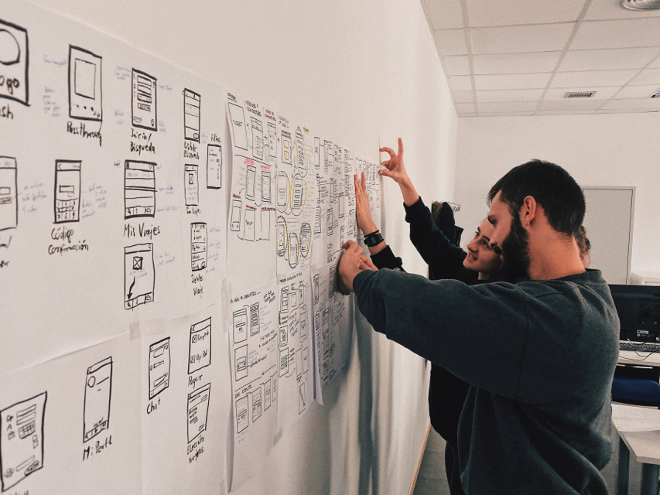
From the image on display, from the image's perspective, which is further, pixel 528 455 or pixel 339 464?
pixel 339 464

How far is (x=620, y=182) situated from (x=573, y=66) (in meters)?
2.39

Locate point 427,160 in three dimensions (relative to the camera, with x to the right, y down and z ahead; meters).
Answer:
(0.67, -0.60, 3.19)

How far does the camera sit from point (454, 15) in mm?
2978

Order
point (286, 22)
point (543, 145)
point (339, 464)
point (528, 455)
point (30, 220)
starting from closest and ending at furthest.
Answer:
point (30, 220), point (286, 22), point (528, 455), point (339, 464), point (543, 145)

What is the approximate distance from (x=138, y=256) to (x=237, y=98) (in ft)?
1.08

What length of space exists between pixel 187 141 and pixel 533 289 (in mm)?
854

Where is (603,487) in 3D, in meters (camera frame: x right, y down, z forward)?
(0.69, 0.61, 1.18)

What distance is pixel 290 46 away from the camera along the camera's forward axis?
92cm

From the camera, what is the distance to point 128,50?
496mm

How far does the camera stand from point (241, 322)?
2.54 ft

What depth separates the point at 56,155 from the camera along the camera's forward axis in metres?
0.41

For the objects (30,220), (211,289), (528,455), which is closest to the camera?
(30,220)

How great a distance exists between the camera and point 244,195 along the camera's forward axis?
76 cm

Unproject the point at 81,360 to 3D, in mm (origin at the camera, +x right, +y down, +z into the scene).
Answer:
(-248, 113, 451)

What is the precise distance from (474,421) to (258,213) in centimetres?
79

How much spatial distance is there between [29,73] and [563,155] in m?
6.48

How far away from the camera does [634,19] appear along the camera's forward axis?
9.90 ft

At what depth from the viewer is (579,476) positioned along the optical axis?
1.12 metres

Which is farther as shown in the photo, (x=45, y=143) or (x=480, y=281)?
(x=480, y=281)

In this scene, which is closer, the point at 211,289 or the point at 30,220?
the point at 30,220

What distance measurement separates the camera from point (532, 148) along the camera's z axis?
19.7 ft

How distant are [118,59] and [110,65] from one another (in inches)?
0.6
